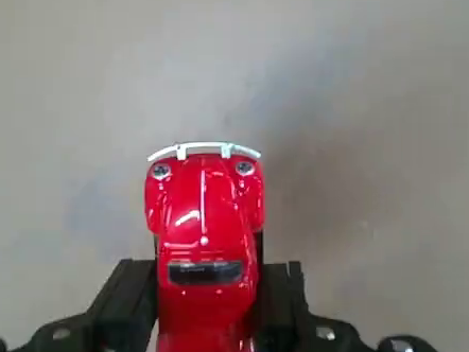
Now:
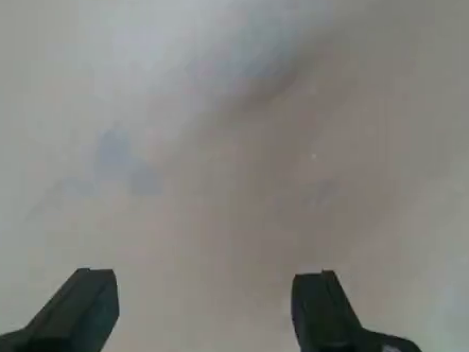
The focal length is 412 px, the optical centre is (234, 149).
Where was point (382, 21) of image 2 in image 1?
[434, 72]
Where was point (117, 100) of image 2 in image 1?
[100, 141]
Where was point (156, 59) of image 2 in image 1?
[153, 96]
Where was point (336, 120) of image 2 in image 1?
[372, 190]
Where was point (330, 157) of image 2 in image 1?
[361, 238]
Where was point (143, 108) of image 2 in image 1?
[131, 154]
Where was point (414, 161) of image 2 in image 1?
out of view
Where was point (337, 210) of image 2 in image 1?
[368, 310]
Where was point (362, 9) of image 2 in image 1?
[409, 55]
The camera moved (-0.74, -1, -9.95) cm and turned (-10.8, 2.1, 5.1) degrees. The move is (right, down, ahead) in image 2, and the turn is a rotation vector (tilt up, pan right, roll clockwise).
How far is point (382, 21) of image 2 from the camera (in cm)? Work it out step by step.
Same point in image 1: (434, 72)
Lens distortion: small
Corrected for the turn = (434, 72) rotated by (10.8, -2.1, -5.1) degrees = (415, -28)
Shift in y = -28 - 21 = -49 px
Pixels from centre = -28 - 149 = -177 px
Depth = (focal length * move down - pixels from centre * move ahead) / shift = (412 * (-1) - (-177) * (-9.95)) / (-49) = (-412 - 1761.15) / (-49) = -2173.15 / (-49) = 44.4 cm
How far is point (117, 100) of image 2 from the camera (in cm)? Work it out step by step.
Same point in image 1: (100, 141)
Lens distortion: small
Corrected for the turn = (100, 141) rotated by (10.8, -2.1, -5.1) degrees = (77, 75)
Shift in x = 77 - 117 = -40 px
Pixels from centre = 77 - 234 = -157 px
Depth = (focal length * move right - pixels from centre * move ahead) / shift = (412 * (-0.74) - (-157) * (-9.95)) / (-40) = (-304.88 - 1562.15) / (-40) = -1867.03 / (-40) = 46.7 cm
